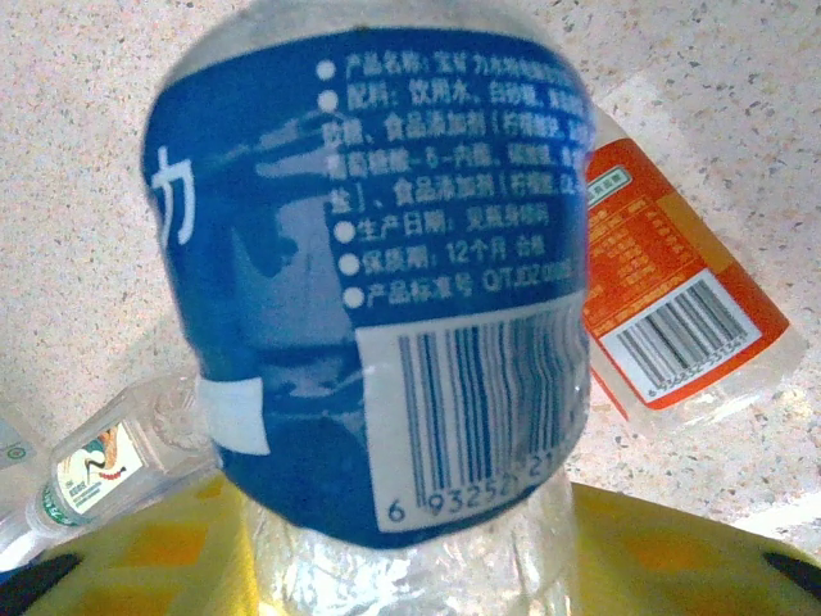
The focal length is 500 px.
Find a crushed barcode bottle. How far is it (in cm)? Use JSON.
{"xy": [363, 167], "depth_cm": 5.4}
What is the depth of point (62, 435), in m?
0.38
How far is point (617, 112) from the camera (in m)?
0.20
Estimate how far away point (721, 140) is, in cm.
18.3
